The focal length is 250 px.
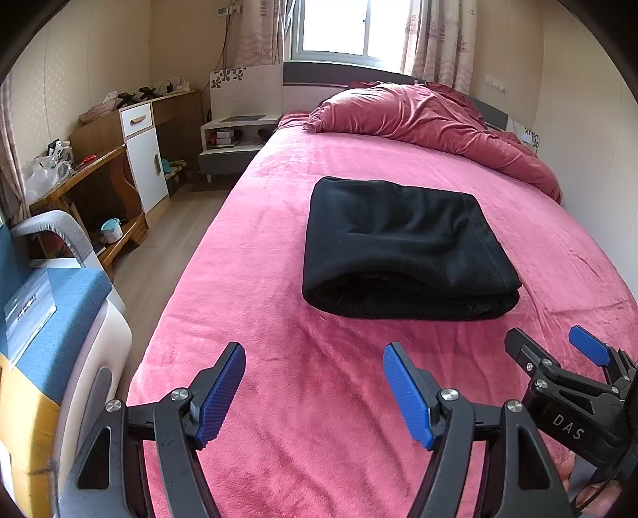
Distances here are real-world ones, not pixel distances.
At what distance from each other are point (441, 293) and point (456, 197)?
199 mm

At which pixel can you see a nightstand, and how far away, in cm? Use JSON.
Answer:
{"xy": [235, 139], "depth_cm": 149.8}

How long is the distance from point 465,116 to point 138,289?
6.550 feet

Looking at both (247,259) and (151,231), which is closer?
(247,259)

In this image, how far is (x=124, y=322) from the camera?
59.4 centimetres

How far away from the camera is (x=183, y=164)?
1.531 m

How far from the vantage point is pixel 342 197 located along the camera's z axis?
320 mm

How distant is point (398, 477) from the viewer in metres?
0.146

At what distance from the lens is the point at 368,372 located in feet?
0.718

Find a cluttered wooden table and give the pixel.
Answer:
(80, 175)

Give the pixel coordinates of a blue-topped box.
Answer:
[60, 318]

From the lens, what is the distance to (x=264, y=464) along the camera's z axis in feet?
0.527

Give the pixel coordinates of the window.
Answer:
[339,28]

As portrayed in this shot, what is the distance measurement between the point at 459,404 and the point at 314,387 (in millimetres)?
166

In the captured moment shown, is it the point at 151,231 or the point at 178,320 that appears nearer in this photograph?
the point at 178,320

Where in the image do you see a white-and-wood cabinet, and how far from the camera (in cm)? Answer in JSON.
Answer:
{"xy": [144, 159], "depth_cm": 101.7}

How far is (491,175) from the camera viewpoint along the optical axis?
77.1 cm

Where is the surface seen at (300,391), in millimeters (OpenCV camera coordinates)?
(-10, 106, 207)

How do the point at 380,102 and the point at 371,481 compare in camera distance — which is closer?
the point at 371,481

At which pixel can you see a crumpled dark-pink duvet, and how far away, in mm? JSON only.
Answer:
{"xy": [431, 119], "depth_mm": 857}

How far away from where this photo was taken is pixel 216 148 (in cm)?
144.2

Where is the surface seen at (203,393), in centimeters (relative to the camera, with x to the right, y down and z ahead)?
(-3.8, 4.1, 7.2)

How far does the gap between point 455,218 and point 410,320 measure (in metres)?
0.170
